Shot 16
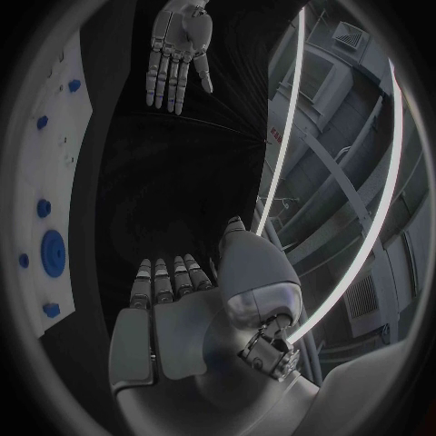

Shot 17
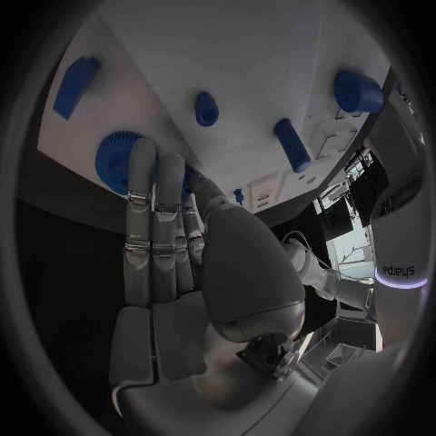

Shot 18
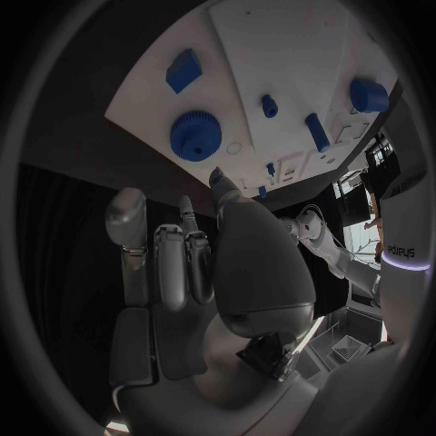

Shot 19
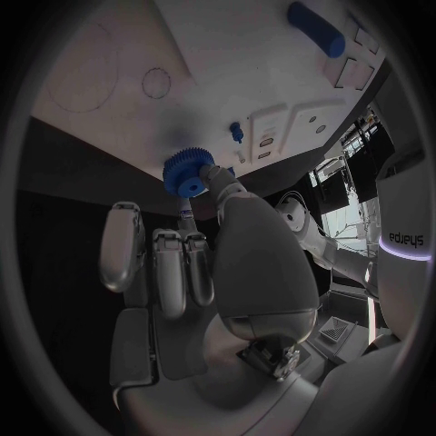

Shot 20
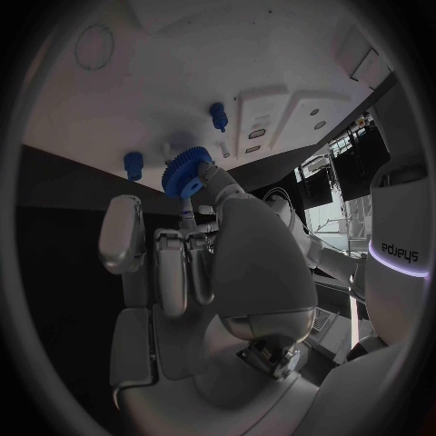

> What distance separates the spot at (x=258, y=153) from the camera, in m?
0.20 m
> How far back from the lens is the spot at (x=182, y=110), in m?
0.09 m
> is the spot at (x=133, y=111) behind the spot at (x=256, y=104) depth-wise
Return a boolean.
false
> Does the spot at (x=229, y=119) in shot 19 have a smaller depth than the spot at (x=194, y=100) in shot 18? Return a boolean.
false
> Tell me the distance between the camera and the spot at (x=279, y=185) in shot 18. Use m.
0.33 m
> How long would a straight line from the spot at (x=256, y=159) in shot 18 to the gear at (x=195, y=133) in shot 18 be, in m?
0.13 m
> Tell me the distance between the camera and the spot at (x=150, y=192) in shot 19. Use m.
0.23 m
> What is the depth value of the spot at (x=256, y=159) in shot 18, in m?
0.20 m
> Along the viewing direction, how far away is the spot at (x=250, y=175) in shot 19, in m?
0.32 m
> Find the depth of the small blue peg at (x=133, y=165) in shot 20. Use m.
0.11 m
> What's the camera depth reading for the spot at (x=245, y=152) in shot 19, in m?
0.20 m
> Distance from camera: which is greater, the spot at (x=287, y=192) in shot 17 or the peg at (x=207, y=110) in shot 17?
the spot at (x=287, y=192) in shot 17
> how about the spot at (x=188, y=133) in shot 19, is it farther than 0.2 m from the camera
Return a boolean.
false
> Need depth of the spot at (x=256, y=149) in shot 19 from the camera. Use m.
0.19 m
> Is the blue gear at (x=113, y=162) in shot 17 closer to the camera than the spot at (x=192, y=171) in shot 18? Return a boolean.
true
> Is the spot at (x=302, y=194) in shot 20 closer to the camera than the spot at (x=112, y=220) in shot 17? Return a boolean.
false
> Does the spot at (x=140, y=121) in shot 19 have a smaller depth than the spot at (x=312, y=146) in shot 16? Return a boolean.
true
